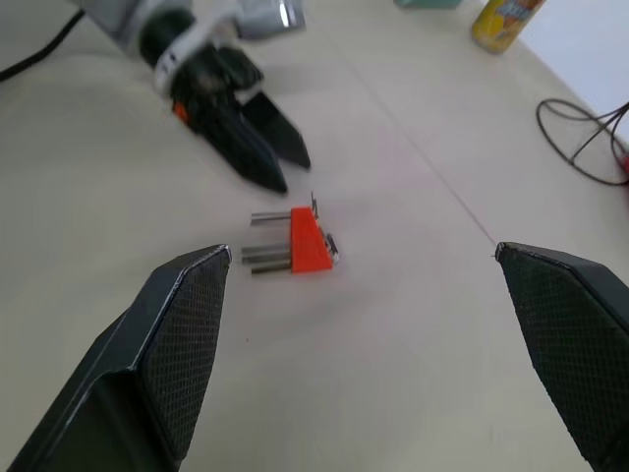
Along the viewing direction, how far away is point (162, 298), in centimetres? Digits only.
6.8
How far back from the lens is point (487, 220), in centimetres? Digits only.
39.3
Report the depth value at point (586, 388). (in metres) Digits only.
0.069
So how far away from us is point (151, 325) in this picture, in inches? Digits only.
2.5
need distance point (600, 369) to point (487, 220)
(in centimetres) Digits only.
35.5
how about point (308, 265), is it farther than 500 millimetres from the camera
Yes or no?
no
